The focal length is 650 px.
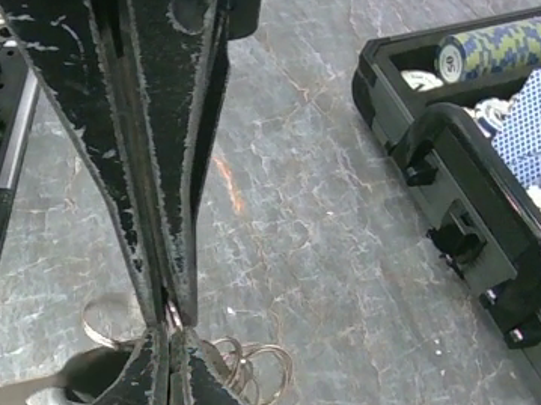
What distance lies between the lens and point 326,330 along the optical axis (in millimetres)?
418

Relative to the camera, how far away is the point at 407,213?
480mm

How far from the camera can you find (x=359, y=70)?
0.499 meters

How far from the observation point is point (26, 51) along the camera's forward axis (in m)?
0.122

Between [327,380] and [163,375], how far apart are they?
303 mm

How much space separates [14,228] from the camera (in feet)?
1.456

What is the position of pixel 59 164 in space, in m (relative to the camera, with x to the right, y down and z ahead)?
(-0.160, -0.029, 0.482)

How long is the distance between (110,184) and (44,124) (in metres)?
0.401

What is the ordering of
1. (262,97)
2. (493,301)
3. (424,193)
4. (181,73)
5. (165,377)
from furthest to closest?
(262,97) → (424,193) → (493,301) → (181,73) → (165,377)

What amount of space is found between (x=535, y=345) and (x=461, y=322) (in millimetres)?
58

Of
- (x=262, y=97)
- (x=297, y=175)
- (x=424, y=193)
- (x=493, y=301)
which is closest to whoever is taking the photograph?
(x=493, y=301)

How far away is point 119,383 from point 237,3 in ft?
0.351

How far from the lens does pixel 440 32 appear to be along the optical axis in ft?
1.678

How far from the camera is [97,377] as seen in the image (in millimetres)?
366

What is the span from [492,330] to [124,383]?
367mm

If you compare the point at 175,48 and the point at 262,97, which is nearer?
the point at 175,48

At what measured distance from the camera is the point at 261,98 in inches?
21.27

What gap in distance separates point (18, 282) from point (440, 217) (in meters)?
0.280

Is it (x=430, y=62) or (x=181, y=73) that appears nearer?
(x=181, y=73)

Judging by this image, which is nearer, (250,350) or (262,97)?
(250,350)

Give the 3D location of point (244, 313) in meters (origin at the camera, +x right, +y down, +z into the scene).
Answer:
(-0.017, 0.072, 0.419)

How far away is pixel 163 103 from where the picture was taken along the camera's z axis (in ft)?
0.432

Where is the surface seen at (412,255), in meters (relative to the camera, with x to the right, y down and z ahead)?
(0.094, 0.037, 0.459)
